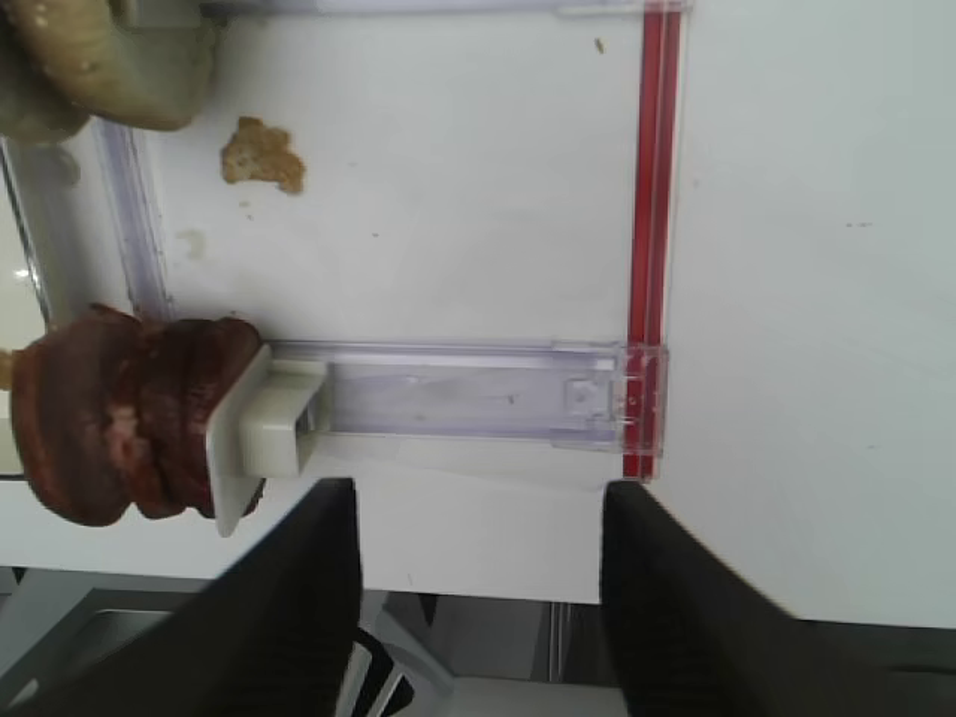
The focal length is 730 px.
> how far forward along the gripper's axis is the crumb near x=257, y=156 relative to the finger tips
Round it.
Around 0.13 metres.
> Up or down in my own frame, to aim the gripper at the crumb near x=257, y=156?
Up.
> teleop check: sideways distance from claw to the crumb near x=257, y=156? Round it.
Left by 0.07 metres.
